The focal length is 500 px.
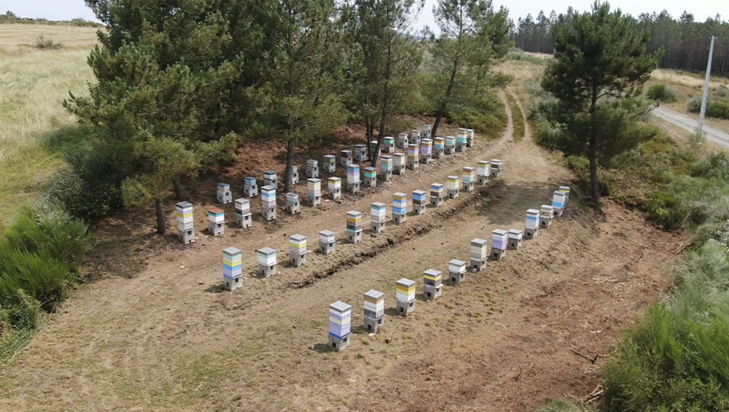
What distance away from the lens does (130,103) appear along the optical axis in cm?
1134

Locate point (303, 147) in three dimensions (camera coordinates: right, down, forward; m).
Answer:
(-2.70, -2.59, 22.31)

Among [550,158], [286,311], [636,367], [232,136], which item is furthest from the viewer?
[550,158]

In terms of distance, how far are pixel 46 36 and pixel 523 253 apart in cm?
5036

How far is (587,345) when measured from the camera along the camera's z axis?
9.93 metres

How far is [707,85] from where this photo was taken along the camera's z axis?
89.6ft

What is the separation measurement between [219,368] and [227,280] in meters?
3.03

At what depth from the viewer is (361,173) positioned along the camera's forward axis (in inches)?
797

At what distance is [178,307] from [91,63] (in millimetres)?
5847

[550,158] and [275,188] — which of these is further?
[550,158]

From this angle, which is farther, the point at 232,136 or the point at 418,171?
the point at 418,171

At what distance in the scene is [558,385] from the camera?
832 centimetres

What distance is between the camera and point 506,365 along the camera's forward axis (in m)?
8.98

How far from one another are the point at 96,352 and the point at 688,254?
15.6m

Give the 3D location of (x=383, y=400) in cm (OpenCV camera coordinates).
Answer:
(30, 310, 798)

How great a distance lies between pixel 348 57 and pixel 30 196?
11.2 metres

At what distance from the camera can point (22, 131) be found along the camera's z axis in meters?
17.3

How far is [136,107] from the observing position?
11555mm

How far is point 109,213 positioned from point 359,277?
7500 mm

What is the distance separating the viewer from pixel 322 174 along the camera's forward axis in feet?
64.5

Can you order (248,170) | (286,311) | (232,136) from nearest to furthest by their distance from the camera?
(286,311)
(232,136)
(248,170)

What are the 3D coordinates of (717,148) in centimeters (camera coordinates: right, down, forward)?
(1780, -290, 2531)

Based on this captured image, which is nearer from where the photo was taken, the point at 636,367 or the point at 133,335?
the point at 636,367
